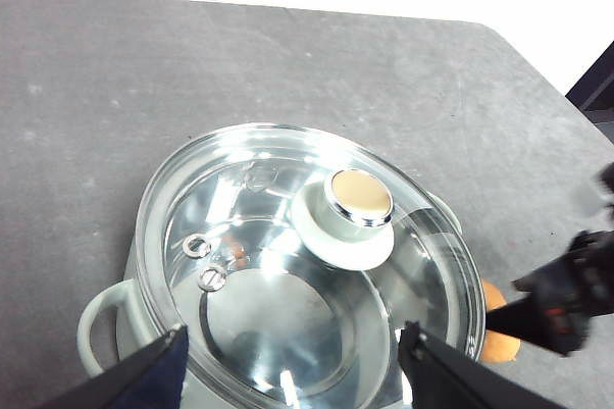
To be in line with the potato near (500, 348), the fingertips should slide 0.200 m right.
Viewed through the wrist-mounted camera, the potato near (500, 348) is displaced vertically from the gripper's boresight by 0.181 m down.
